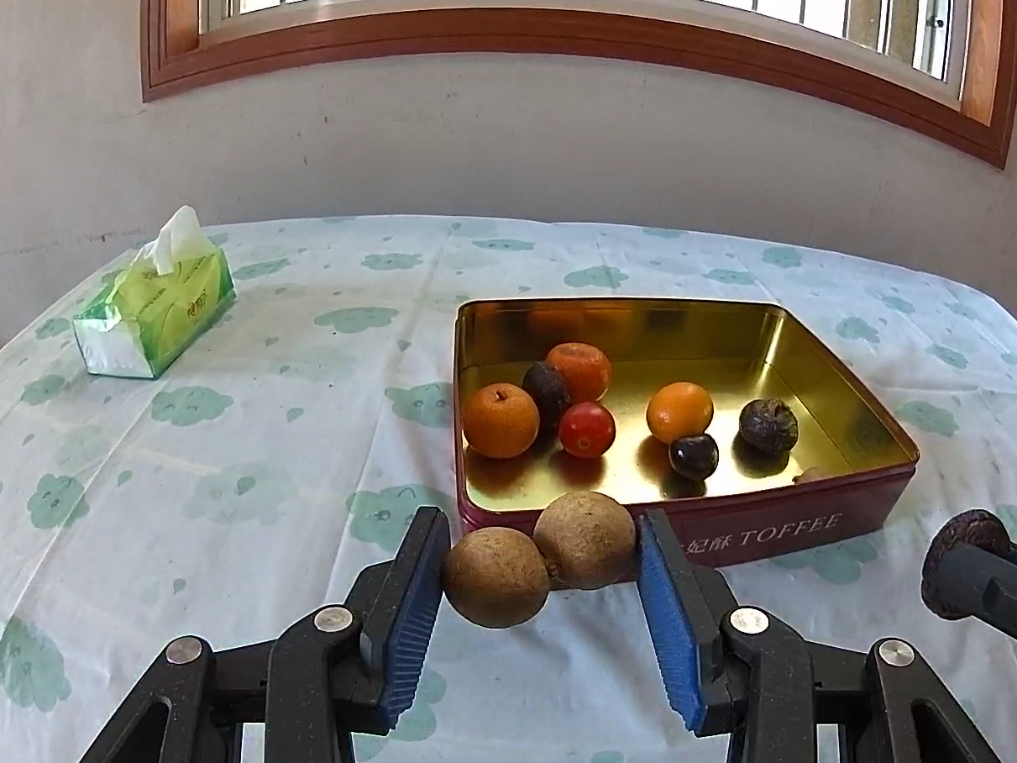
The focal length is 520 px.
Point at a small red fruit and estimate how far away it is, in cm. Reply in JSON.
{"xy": [587, 428], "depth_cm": 26.8}
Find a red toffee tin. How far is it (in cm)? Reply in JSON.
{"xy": [788, 532], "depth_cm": 21.6}
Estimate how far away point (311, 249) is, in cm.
52.9
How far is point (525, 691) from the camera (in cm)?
17.2
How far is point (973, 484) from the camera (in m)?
0.265
